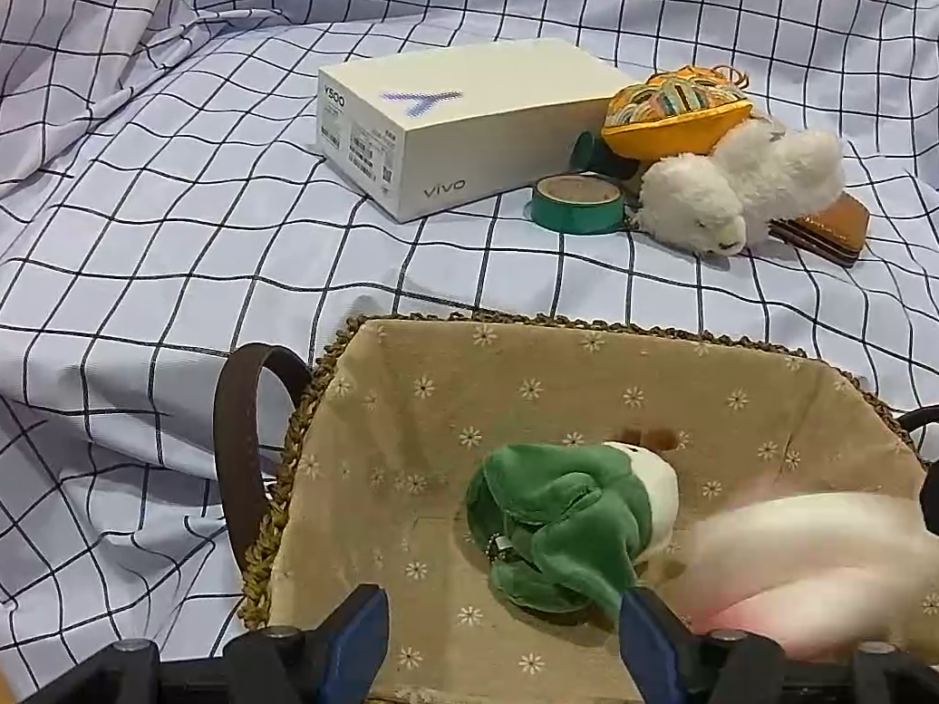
**Question:** Tell me the width of the green tape roll at <571, 203> in the real world. Reply in plain English.
**Answer:** About 4.7cm.

**Question:** Estimate the camera's range to the green tape roll at <571, 203>. Reply in plain English.
**Answer:** Roughly 31.5cm from the viewpoint.

**Question:** What distance is the white box at <455, 126> from the camera at? Reply in plain English.
**Answer:** Depth: 29.1cm.

